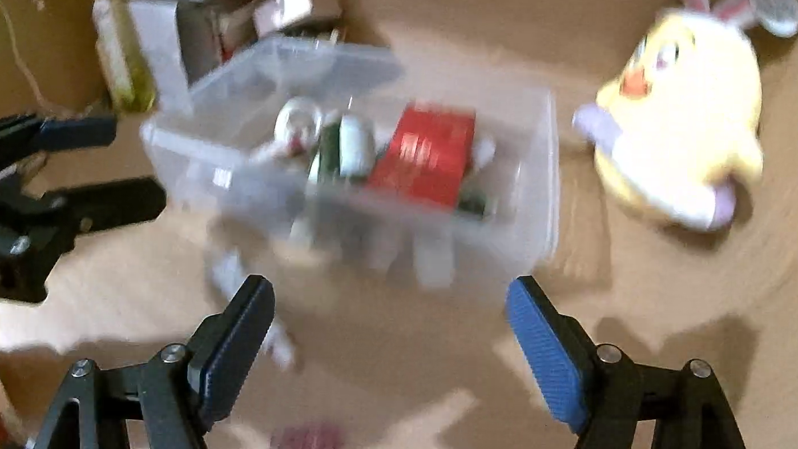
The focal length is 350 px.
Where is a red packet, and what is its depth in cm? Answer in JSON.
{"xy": [424, 163], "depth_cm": 23.0}
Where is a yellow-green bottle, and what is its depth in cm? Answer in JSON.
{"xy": [130, 83], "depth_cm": 32.8}
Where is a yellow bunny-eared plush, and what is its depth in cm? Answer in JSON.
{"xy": [669, 99], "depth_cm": 18.0}
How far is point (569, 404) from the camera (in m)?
0.061
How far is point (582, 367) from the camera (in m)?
0.064
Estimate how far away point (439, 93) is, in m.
0.281
